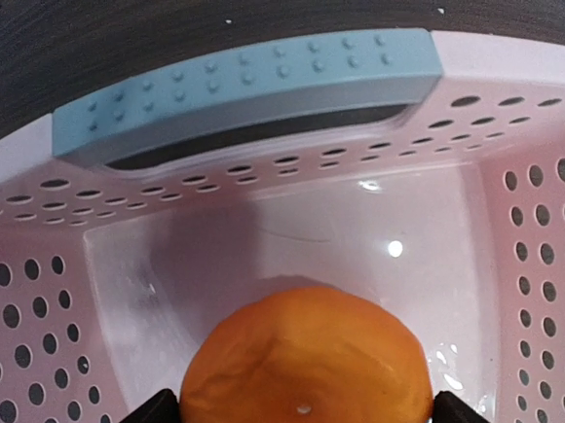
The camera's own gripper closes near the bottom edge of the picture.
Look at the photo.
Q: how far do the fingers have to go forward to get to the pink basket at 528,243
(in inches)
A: 1.5 in.
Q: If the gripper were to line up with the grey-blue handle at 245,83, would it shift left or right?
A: It's left for the grey-blue handle at 245,83.
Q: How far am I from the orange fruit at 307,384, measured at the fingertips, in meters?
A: About 0.017 m.
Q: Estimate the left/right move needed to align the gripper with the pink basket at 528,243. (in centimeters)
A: About 8.9 cm right, I think.
